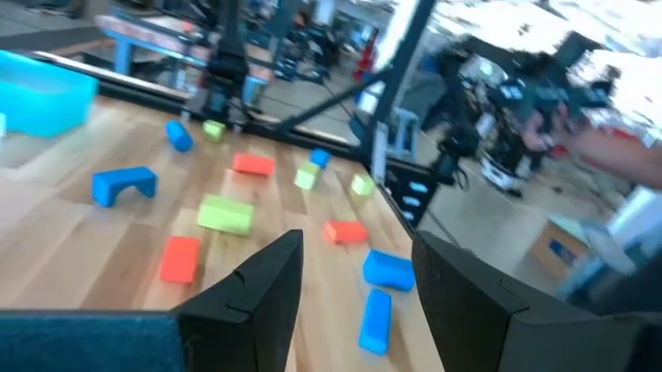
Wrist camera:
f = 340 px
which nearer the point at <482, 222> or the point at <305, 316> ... point at <305, 316>
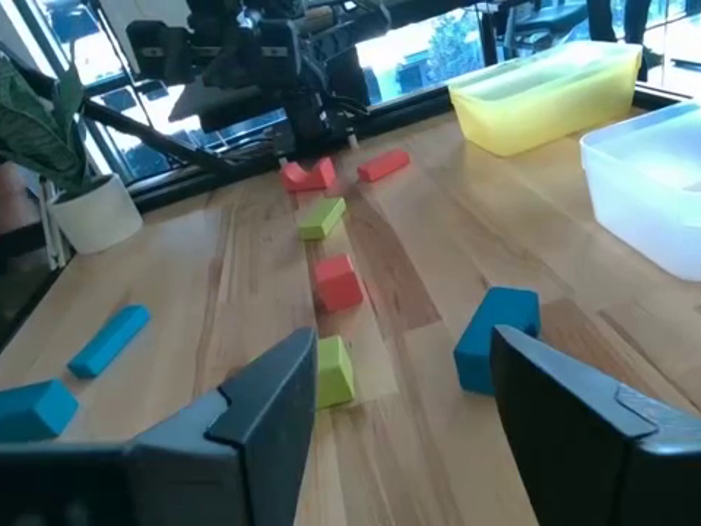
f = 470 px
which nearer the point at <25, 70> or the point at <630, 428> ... point at <630, 428>
